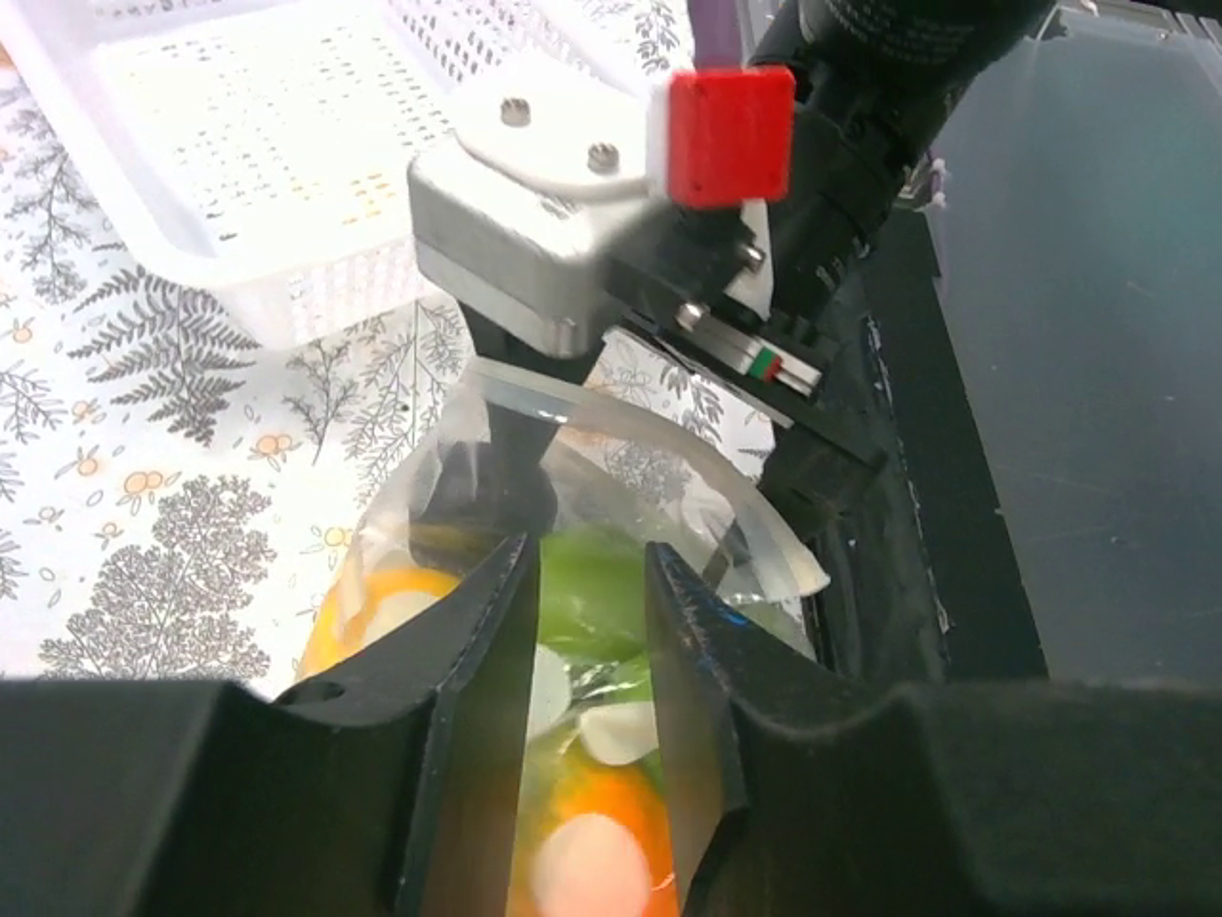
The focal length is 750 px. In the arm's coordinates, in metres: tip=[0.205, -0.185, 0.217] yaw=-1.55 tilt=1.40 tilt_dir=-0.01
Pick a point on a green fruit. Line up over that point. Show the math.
Green fruit: at (575, 616)
Spot straight below the gripper: (545, 660)
Error right in the image ~ 0.008 m
Error up in the image ~ 0.014 m
Image right, in the arm's axes = (cos(yaw), sin(yaw)) = (cos(-1.55), sin(-1.55)) = (0.021, -1.000)
Image up, in the arm's axes = (-sin(yaw), cos(yaw)) = (1.000, 0.021)
Move = error right * image right + error up * image up = 0.008 * (0.021, -1.000) + 0.014 * (1.000, 0.021) = (0.014, -0.008) m
Goal = tip + move = (0.205, -0.185) + (0.014, -0.008) = (0.219, -0.193) m
Distance to move = sqrt(0.014**2 + (-0.008)**2) = 0.016 m
Lined up before moving (within 0.02 m)? 0.016 < 0.02, so yes
